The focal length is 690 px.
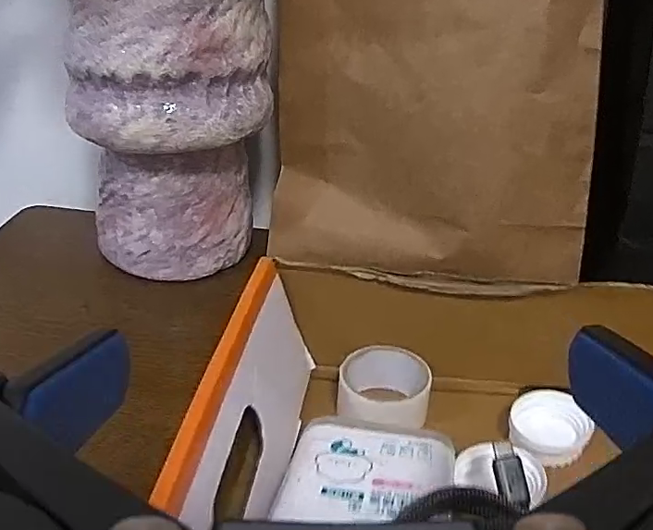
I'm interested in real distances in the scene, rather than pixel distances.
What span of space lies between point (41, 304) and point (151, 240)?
84mm

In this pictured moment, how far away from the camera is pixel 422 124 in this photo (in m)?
0.416

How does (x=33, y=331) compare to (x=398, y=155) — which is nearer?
(x=33, y=331)

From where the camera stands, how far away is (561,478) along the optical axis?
301 mm

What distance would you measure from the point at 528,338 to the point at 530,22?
0.612ft

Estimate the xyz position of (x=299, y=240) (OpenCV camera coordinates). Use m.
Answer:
(-0.018, -0.017, 0.463)

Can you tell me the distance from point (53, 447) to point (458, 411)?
28.9cm

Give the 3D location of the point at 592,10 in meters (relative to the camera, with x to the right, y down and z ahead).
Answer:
(0.163, -0.152, 0.379)

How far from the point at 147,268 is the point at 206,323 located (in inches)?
2.49

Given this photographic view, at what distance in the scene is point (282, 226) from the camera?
0.466m

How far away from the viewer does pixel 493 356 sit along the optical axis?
1.149 feet

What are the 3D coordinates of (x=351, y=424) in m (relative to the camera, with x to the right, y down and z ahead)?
(0.010, 0.065, 0.276)

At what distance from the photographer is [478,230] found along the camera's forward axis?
0.429 metres

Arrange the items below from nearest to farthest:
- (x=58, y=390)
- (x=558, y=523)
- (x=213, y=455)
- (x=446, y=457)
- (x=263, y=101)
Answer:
(x=558, y=523) → (x=58, y=390) → (x=213, y=455) → (x=446, y=457) → (x=263, y=101)

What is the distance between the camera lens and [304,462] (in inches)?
10.07

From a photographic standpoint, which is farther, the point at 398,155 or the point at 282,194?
the point at 282,194

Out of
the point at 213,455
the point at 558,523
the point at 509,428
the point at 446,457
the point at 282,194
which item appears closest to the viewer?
the point at 558,523

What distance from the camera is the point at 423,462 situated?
25.6 centimetres

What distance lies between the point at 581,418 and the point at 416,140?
19.9 centimetres

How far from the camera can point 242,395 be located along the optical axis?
27.0 centimetres

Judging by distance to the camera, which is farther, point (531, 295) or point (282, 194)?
point (282, 194)

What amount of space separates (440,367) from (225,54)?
211 mm

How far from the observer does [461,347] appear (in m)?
0.350
